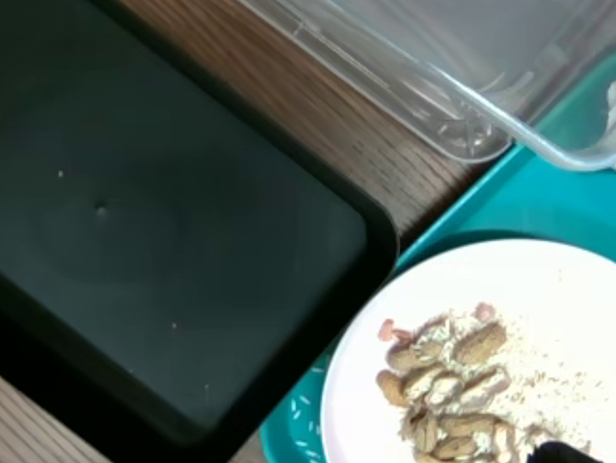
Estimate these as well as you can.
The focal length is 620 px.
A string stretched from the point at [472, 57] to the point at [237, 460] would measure 9.8 inches.
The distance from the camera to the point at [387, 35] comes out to 12.4 inches.
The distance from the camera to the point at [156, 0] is 12.3 inches.
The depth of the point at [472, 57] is 12.5 inches.
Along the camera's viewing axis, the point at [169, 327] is 13.1 inches out.
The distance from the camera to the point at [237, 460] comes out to 13.7 inches.
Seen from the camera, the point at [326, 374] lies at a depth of 12.4 inches.
